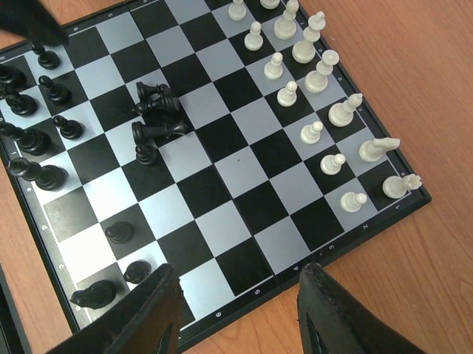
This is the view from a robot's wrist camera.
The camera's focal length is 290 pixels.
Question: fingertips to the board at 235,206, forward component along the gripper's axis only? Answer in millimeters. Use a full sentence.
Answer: For the fingertips to be even with the board at 235,206, the arm must advance 118 mm.

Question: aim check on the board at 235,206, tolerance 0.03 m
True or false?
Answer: false

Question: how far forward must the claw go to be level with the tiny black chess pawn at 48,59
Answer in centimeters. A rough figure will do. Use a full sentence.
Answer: Looking down the gripper's axis, the fingertips are behind the tiny black chess pawn at 48,59 by 18 cm.

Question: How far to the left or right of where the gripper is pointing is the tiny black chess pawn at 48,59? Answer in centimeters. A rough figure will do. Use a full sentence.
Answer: The left/right displacement of the tiny black chess pawn at 48,59 relative to the tool tip is 16 cm to the left.

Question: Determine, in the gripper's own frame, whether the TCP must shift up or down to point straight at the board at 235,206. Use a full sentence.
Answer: In the tool frame, the vertical direction toward the board at 235,206 is down.

